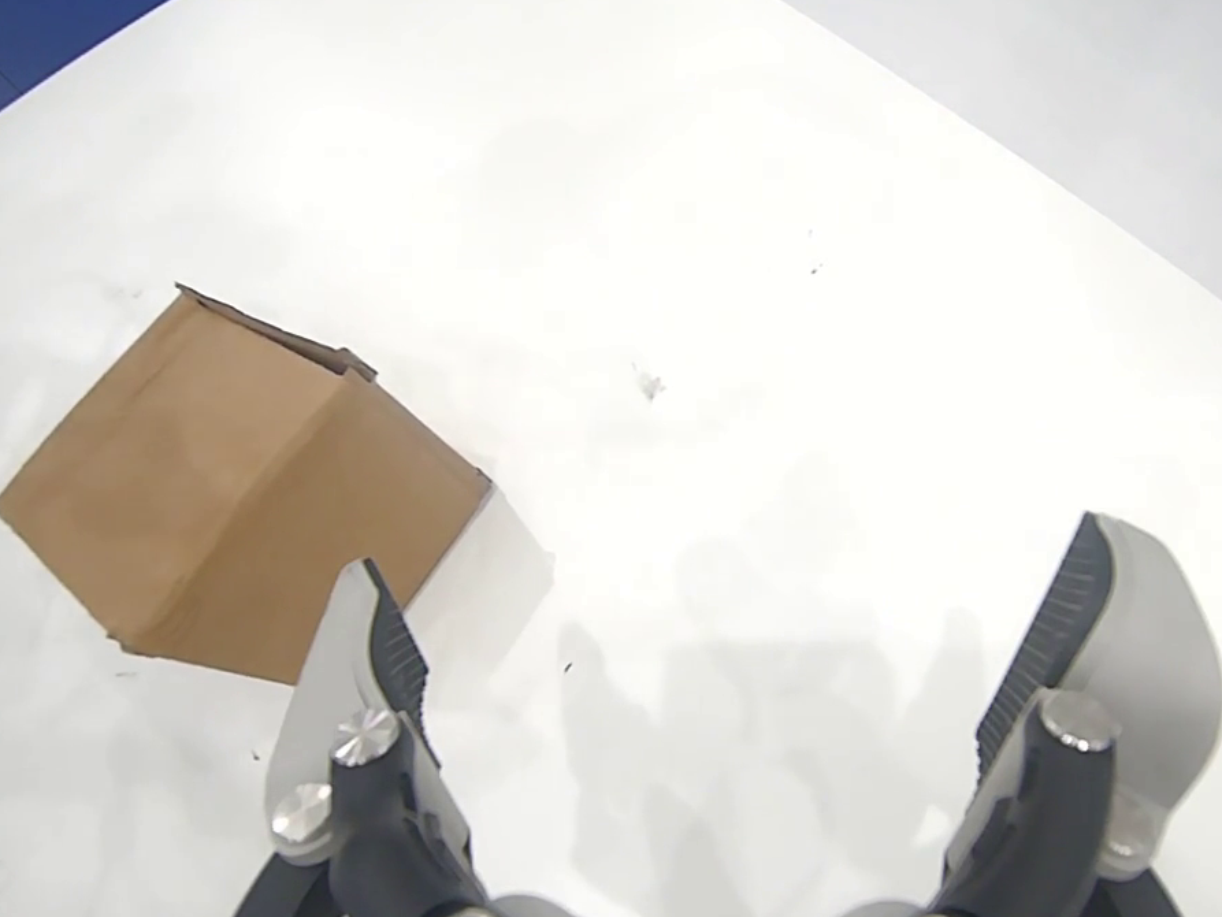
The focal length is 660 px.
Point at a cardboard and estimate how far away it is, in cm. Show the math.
Location: (203, 498)
Edge pixels: (120, 642), (363, 363)
Size in the image = √((363 - 120)² + (642 - 363)²) = 370 px
Actual size ≈ 8.6 cm
Distance = focal length × actual size / size in the image = 660 × 8.6 / 370 = 15.3 cm
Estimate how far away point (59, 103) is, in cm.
39.4
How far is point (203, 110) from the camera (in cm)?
36.3
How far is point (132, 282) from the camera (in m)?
0.311
